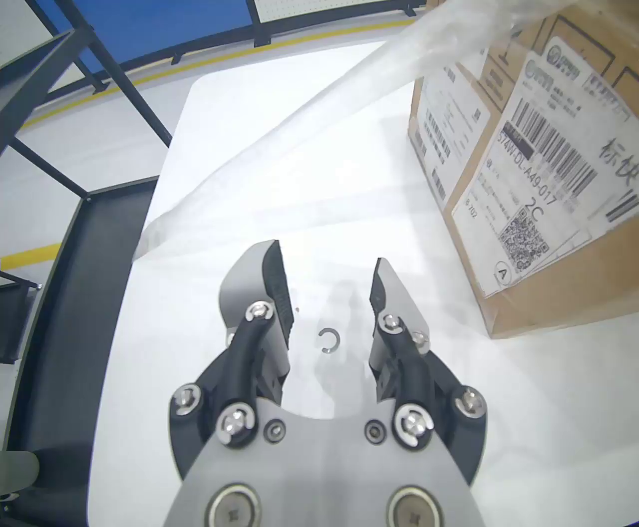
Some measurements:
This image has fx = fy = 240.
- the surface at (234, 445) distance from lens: 5.4 cm
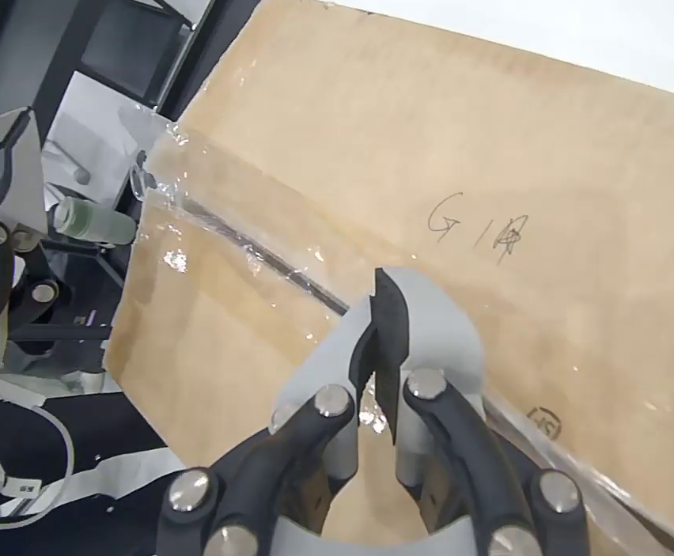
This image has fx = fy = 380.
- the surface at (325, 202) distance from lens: 16.4 cm
